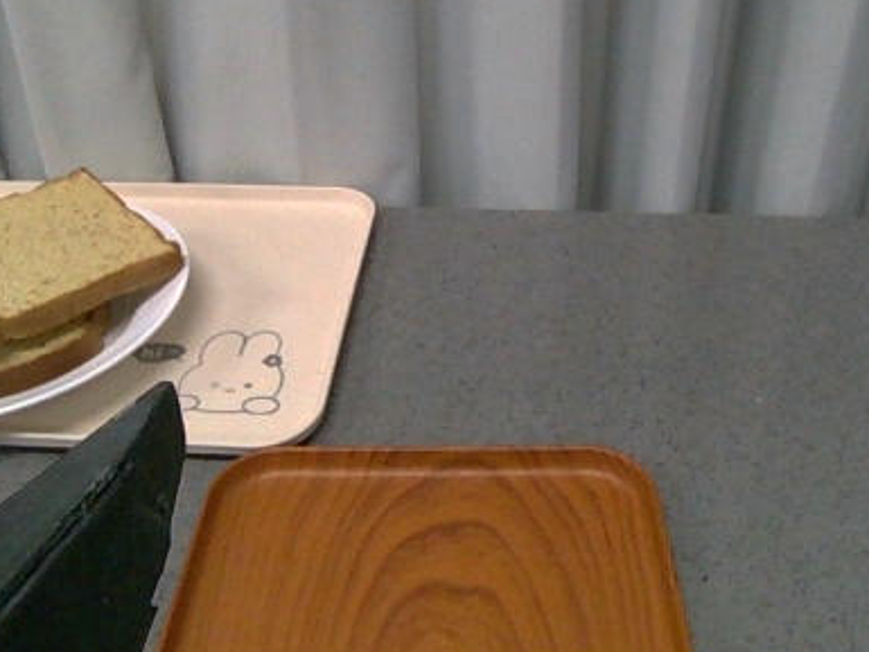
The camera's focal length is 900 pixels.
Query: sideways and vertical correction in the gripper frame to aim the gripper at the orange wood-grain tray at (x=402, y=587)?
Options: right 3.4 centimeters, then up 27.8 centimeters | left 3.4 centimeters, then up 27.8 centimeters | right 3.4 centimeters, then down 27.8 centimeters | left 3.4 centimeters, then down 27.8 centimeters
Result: left 3.4 centimeters, then down 27.8 centimeters
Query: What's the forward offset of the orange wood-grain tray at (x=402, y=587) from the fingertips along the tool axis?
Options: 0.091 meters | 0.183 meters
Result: 0.183 meters
